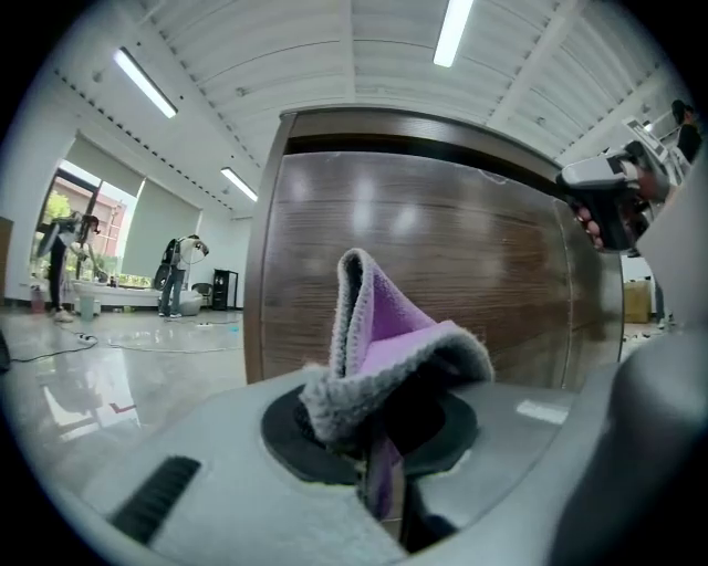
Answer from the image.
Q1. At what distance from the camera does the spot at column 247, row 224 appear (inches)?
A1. About 173.9 inches

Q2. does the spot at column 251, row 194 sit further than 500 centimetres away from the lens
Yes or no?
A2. No

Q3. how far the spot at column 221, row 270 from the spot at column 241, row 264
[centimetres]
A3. About 69.2 centimetres

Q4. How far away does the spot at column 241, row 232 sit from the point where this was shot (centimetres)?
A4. About 431.4 centimetres

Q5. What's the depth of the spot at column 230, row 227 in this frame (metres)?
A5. About 4.048 metres

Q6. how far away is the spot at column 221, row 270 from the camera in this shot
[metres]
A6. About 3.677 metres

